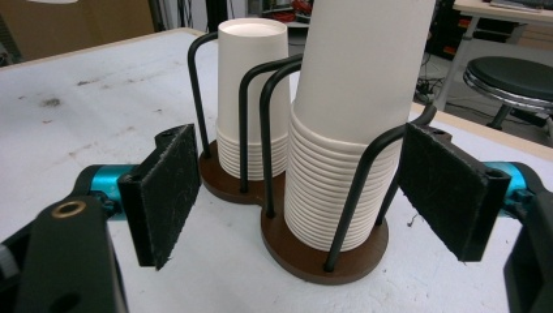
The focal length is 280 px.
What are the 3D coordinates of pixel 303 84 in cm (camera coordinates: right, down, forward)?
(1.5, -4.1, 16.2)

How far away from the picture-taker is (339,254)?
0.213 m

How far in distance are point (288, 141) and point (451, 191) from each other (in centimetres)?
12.3

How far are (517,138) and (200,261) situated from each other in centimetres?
41.6

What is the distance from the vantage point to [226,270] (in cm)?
21.3

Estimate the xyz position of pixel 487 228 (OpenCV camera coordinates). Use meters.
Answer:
(0.054, 0.019, 0.072)

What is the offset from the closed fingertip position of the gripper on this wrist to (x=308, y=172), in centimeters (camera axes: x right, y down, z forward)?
(1.1, 0.4, 6.7)

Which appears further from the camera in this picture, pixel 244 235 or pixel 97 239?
pixel 244 235

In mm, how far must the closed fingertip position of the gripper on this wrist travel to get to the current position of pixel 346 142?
55

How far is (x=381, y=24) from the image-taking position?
0.405 ft

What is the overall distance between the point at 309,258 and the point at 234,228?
0.231 feet

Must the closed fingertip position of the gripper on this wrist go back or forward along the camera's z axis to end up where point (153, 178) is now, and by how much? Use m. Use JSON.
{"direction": "back", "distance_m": 0.039}

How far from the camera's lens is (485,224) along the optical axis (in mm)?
71

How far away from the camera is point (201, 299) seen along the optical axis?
196 mm

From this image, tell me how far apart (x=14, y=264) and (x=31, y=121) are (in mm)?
395

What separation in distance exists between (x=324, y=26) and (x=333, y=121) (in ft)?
0.157

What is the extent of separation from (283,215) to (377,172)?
94mm

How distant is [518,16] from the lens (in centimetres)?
100.4

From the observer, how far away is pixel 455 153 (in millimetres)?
80

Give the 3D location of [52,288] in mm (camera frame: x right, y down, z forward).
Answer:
(-36, 22, 46)

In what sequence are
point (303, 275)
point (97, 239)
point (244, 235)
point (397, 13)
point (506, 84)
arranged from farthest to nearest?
point (506, 84) > point (244, 235) > point (303, 275) > point (397, 13) > point (97, 239)

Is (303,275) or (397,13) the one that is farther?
(303,275)

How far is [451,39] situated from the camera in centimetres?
226.2

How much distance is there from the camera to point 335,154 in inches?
6.34

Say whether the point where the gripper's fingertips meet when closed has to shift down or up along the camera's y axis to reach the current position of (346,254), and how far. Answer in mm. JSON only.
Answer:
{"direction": "down", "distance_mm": 68}

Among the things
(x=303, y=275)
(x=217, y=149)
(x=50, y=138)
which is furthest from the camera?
(x=50, y=138)

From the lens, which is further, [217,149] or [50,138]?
[50,138]
